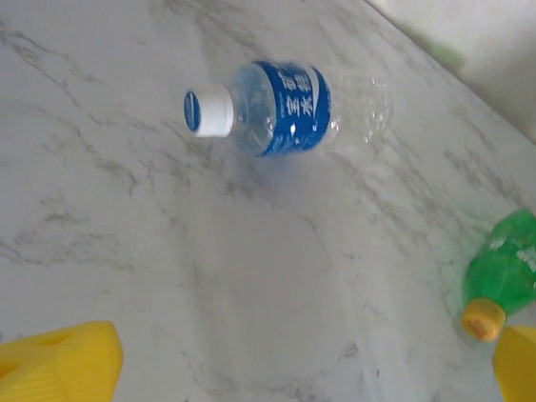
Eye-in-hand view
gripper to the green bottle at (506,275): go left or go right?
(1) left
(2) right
2
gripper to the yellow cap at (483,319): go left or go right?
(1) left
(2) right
2
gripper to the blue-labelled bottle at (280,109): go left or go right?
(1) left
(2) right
1
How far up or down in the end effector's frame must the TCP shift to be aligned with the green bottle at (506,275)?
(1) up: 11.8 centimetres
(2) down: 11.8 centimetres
2
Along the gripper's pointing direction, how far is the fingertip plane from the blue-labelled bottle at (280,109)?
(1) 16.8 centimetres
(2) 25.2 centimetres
1
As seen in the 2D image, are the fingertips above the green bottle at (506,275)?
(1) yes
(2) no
2
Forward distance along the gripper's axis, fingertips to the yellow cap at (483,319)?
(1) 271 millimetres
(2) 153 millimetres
2
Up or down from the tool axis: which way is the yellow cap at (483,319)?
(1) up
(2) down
2
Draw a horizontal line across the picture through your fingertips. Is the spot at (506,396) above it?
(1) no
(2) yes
1
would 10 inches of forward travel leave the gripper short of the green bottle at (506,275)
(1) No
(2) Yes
1
